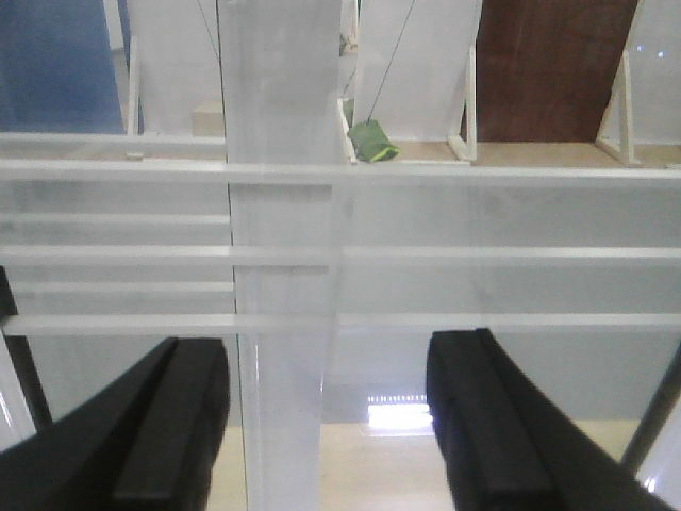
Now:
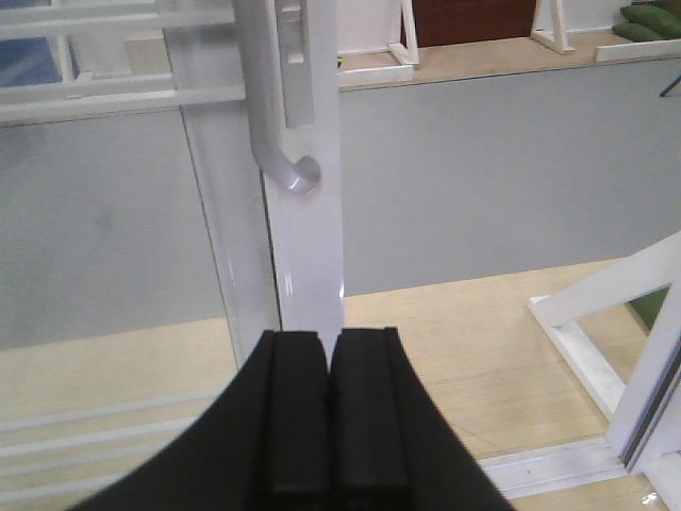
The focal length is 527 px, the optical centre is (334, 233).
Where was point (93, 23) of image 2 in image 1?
[153, 254]
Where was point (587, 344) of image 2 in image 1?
out of view
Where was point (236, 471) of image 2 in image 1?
on the gripper
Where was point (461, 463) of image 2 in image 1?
on the gripper
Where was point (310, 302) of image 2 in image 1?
out of view
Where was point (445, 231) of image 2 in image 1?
hidden
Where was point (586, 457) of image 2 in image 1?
out of view
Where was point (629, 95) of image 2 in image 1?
out of view
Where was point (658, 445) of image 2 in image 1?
out of view
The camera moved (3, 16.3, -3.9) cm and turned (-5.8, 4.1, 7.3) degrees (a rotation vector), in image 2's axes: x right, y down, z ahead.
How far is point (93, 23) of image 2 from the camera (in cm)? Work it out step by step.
Same point in image 1: (153, 254)
Lens distortion: small
Without the rotation = (153, 254) rotated by (5.8, -4.1, -7.3) degrees = (111, 226)
Shift in y = 226 - 23 = 203 px
Pixels from centre = 226 - 233 = -7 px
Depth = (focal length · move down - pixels from centre · move ahead) / shift = (527 · 16.3 - (-7) · (-3.9)) / 203 = (8590.1 - 27.3) / 203 = 8562.8 / 203 = 42.2 cm
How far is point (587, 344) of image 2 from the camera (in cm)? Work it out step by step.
Same point in image 1: out of view, so can't triangulate
Depth ≈ 124.6 cm
